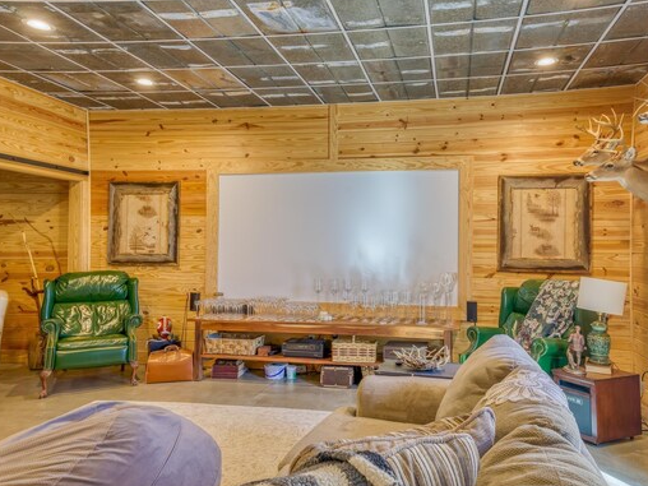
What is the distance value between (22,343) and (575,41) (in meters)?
6.67

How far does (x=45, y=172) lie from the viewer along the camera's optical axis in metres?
4.90

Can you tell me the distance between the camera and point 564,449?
915 mm

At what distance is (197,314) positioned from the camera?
504 cm

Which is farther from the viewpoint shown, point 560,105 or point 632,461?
point 560,105

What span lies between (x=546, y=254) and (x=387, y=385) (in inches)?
110

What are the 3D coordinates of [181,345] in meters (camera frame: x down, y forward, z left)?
(1.18, 5.16, 1.64)

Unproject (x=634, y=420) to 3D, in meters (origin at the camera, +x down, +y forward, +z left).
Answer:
(1.28, 2.97, -2.24)

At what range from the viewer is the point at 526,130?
170 inches

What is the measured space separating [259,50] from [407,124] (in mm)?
1838

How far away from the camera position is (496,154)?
4403 mm

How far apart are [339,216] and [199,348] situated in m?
2.04

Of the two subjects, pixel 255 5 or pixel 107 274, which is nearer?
pixel 255 5

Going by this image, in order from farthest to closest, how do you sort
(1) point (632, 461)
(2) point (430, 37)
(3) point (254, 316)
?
(3) point (254, 316), (2) point (430, 37), (1) point (632, 461)

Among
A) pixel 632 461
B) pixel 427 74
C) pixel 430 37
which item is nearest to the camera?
pixel 632 461

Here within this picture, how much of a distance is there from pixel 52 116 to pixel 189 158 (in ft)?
4.84

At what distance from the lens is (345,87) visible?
4.31 m

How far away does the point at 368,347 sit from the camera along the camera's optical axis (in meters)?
4.26

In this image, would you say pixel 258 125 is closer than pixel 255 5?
No

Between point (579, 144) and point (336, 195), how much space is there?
255 cm

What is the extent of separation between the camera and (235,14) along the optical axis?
9.77ft

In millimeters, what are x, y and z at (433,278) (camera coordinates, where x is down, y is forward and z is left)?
(376, 4494, -1158)

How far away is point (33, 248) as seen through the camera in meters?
5.62
